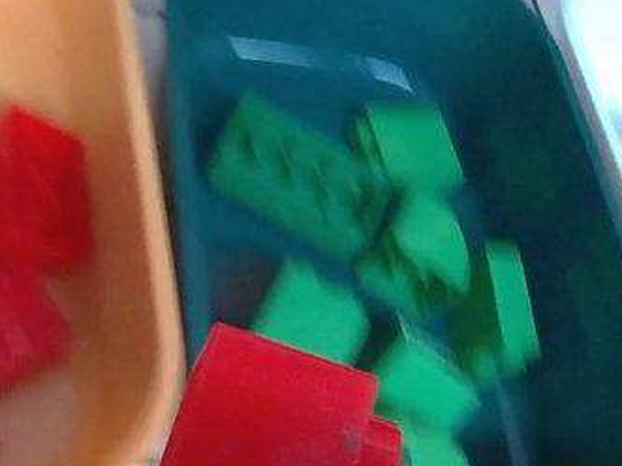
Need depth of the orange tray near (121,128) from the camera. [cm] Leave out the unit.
22.4
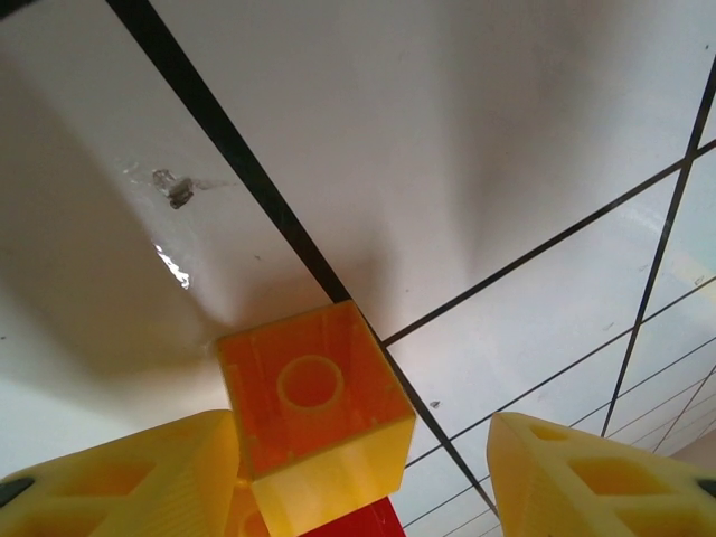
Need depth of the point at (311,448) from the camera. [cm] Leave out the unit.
8.2
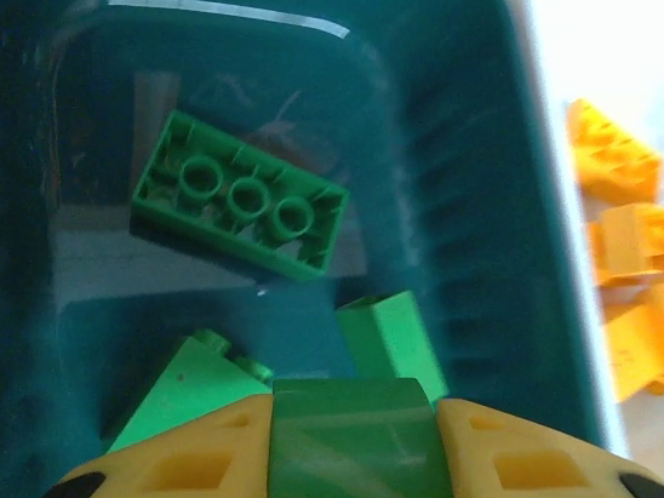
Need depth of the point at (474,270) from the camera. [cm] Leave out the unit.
18.1
